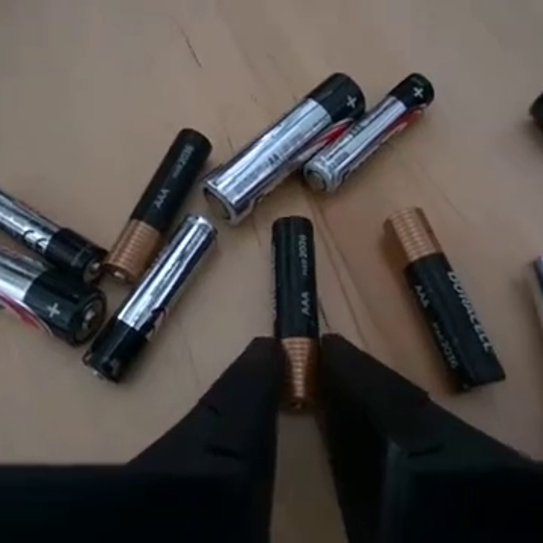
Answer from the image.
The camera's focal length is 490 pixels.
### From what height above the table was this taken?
The camera is at 11.0 cm.

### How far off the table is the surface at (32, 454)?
Its height is 0.0 cm.

